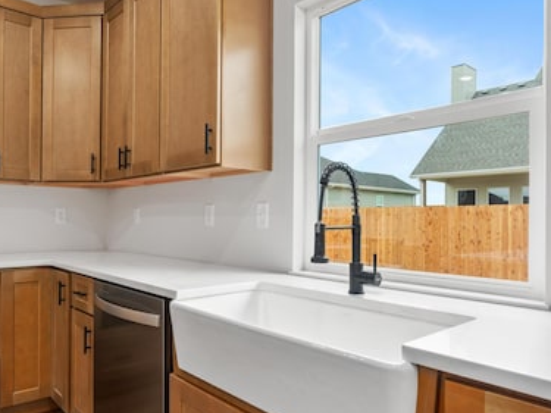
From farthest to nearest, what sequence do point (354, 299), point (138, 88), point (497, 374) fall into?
point (138, 88) → point (354, 299) → point (497, 374)

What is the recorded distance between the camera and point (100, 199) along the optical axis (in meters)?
3.28

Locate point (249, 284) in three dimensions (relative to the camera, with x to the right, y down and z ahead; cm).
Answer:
(-11, 31, 178)

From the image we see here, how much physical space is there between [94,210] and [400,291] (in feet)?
7.92

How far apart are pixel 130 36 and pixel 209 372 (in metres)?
1.90

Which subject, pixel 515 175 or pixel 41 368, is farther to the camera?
pixel 41 368

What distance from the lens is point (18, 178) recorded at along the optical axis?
2540mm

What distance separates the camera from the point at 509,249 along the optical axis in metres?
1.56

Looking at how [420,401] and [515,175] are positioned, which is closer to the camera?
[420,401]

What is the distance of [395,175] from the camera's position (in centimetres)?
187

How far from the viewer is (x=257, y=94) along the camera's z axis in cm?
207

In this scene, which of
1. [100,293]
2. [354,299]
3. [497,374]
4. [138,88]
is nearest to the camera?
[497,374]

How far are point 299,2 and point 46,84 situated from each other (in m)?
1.65

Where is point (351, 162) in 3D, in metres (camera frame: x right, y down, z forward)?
(0.31, -0.19, 2.00)

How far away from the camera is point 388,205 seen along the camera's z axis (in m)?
1.90

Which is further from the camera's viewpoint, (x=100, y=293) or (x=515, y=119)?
(x=100, y=293)

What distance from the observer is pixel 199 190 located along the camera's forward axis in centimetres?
250

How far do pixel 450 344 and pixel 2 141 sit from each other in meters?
2.57

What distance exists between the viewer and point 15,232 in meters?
2.83

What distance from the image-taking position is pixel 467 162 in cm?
168

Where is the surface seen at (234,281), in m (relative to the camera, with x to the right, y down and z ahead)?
(-0.17, 0.30, 1.77)

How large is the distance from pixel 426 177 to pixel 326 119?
522 millimetres

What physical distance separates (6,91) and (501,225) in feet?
8.57
